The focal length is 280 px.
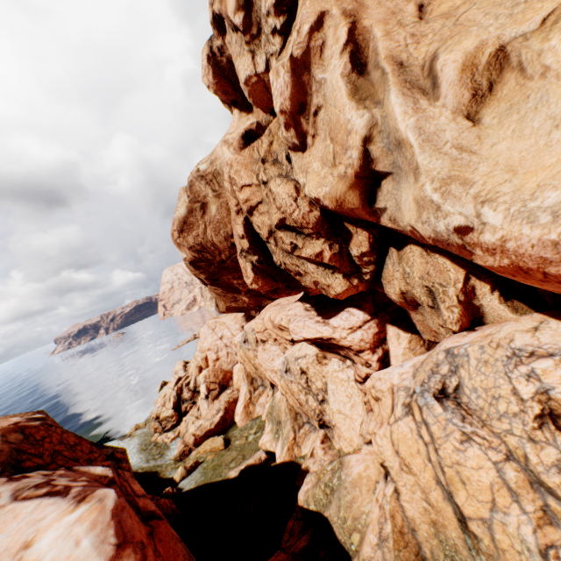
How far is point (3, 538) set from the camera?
732cm

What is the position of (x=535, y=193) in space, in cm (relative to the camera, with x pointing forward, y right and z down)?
(447, 406, -139)

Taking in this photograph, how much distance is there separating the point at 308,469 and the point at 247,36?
2441 centimetres

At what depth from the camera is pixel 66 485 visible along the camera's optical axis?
888 cm

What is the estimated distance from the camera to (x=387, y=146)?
24.0 ft

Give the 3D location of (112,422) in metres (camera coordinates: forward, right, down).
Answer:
(47.72, -28.56, 24.08)

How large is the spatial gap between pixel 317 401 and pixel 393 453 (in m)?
11.0

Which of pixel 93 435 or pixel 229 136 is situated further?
pixel 93 435

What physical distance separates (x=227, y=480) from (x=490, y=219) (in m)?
25.3

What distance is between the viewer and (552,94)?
5.02 metres

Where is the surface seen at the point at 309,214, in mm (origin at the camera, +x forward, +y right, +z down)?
(10461, 1095, -2468)

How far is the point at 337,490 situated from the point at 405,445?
181 inches

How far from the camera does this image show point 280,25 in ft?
38.4

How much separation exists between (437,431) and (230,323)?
3259 cm

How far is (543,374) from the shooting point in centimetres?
634

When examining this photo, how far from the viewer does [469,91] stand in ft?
19.3

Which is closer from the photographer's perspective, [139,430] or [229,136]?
[229,136]

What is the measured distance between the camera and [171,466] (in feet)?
91.6

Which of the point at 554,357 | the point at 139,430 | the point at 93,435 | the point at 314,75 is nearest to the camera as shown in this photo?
the point at 554,357

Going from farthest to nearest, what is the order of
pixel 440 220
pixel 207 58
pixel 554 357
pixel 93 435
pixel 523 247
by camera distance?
pixel 93 435, pixel 207 58, pixel 554 357, pixel 440 220, pixel 523 247

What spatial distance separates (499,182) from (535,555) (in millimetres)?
7326

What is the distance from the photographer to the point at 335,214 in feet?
36.0

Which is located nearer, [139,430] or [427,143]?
[427,143]
